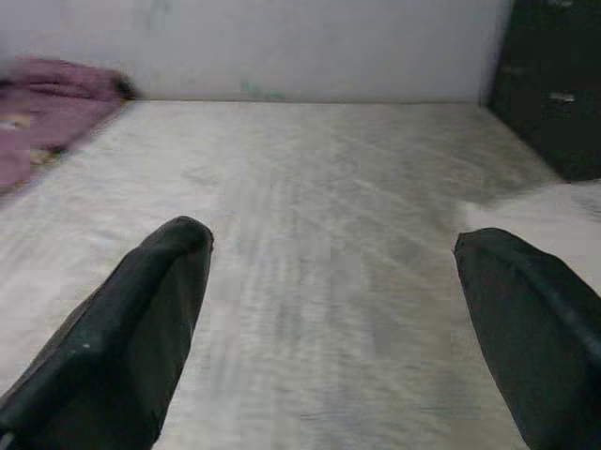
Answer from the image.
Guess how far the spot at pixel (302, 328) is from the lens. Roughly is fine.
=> 0.57 m
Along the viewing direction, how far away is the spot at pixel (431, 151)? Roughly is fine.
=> 1.05 m
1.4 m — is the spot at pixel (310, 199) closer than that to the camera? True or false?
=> true
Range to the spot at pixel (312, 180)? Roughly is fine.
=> 0.92 m
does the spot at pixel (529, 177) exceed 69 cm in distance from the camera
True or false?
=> true
